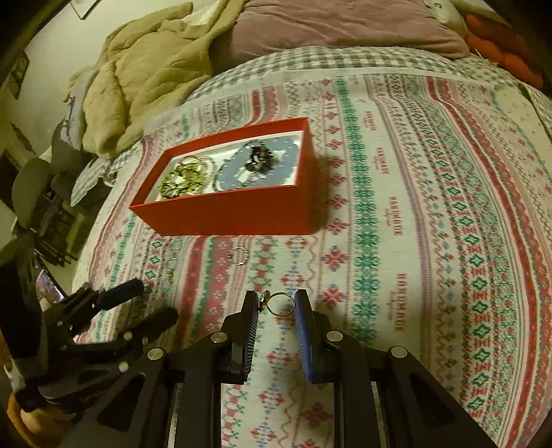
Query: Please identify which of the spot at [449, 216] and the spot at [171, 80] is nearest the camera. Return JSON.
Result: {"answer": "spot at [449, 216]"}
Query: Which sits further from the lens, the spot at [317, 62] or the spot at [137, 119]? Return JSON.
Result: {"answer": "spot at [137, 119]"}
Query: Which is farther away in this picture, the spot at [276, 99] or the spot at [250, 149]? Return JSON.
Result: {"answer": "spot at [276, 99]"}
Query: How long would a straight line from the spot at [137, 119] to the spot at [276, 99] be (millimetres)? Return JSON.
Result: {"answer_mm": 476}
